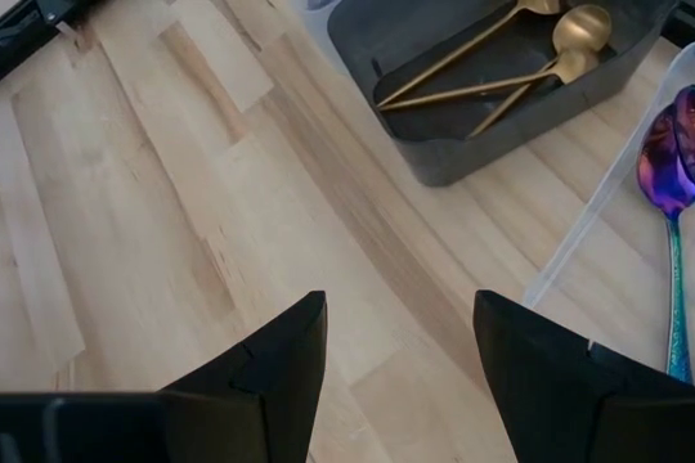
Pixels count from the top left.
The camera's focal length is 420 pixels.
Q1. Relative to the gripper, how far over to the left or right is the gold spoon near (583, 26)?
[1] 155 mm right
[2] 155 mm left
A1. [1] 155 mm right

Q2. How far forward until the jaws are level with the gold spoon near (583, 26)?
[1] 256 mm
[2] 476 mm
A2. [1] 256 mm

